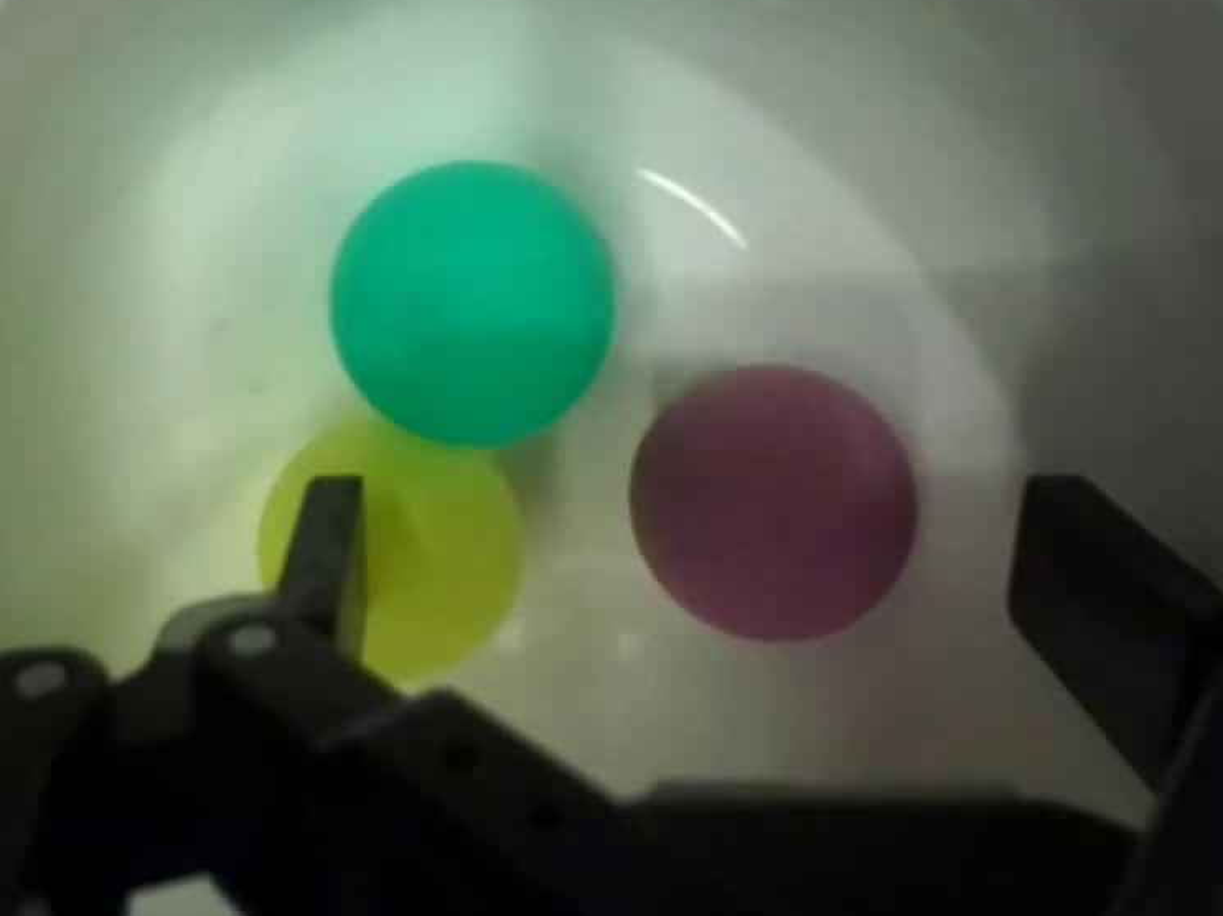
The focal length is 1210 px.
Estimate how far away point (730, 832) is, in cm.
9.2
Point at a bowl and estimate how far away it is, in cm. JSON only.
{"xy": [1204, 162], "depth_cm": 12.3}
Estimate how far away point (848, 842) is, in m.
0.091
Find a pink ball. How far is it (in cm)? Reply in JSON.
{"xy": [775, 504], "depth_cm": 18.6}
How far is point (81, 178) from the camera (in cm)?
16.2
